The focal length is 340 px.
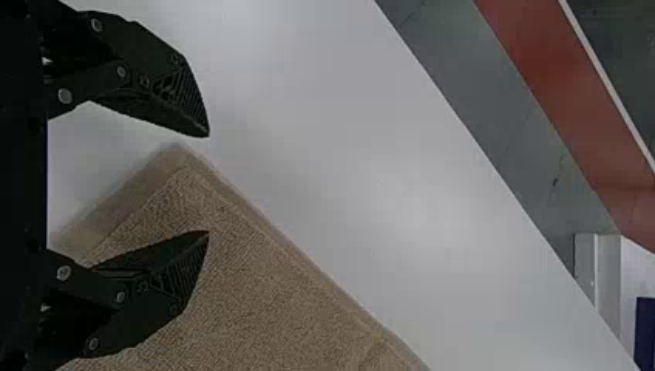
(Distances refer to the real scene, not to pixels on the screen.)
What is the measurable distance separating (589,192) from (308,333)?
2529 mm

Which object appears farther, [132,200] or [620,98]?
[620,98]

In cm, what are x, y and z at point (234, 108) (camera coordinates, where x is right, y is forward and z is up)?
(-6.5, 23.3, 5.2)

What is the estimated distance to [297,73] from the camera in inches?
10.21

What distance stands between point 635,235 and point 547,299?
110.32 inches

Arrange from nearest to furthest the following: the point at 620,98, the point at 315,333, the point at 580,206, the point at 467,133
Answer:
the point at 315,333, the point at 467,133, the point at 580,206, the point at 620,98

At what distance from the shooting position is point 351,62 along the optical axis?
0.929ft

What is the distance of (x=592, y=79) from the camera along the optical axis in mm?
2388

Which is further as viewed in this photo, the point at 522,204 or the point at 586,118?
the point at 586,118

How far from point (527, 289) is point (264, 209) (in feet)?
0.990

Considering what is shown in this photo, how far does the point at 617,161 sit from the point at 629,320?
1245 mm

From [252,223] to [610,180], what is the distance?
289.9 centimetres

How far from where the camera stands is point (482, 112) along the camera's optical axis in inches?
66.99

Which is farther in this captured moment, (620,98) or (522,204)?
(620,98)

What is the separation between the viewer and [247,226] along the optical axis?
229 millimetres

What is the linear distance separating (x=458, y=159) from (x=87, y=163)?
0.299m

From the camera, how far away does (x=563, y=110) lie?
211.5 cm

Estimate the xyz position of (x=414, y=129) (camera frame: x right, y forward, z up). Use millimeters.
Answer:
(80, 307, 50)

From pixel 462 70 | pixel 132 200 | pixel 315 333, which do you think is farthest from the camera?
pixel 462 70

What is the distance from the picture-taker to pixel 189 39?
0.224m

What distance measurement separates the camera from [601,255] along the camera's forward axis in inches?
70.87

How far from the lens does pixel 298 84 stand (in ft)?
0.849

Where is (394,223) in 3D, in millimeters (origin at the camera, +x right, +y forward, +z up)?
(57, 287, -34)
